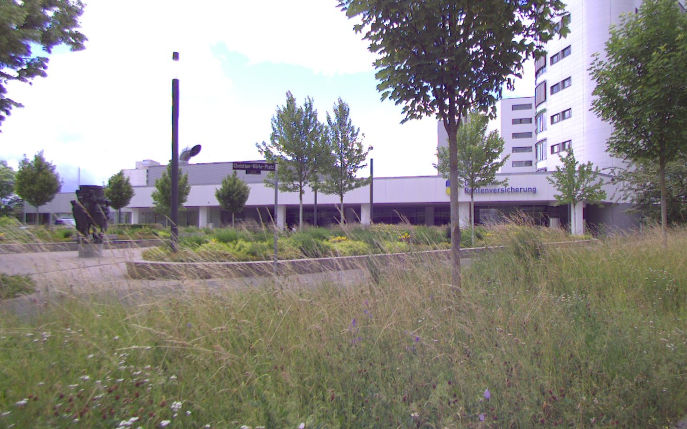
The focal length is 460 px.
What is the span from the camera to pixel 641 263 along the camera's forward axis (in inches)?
279

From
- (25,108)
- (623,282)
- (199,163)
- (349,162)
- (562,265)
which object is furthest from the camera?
(199,163)

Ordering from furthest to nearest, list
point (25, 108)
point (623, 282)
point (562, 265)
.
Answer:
1. point (25, 108)
2. point (562, 265)
3. point (623, 282)

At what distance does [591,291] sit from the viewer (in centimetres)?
588

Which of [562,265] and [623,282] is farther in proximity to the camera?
[562,265]

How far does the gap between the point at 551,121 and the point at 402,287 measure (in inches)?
2015

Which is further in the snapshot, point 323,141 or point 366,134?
point 366,134

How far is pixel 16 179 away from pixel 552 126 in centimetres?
4955

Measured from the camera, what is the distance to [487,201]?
45968 millimetres

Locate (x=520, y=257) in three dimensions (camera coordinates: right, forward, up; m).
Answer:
(3.42, 8.77, -0.80)

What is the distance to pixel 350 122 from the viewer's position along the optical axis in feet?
77.9

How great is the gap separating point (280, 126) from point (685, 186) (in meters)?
16.7

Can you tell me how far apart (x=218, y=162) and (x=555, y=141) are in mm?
42166

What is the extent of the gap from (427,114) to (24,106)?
11.3m

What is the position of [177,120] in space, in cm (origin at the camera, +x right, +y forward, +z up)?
(-485, 1392, 266)

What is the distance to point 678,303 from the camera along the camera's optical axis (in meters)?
6.08

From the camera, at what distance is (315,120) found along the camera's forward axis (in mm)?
20086

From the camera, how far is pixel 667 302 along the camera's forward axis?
6133 mm

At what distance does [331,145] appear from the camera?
21339 millimetres

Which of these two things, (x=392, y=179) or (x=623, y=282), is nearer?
(x=623, y=282)

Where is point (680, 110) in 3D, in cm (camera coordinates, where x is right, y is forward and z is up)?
(794, 1050, 236)

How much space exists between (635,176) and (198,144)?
59.0m

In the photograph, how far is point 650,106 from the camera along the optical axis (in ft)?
35.2
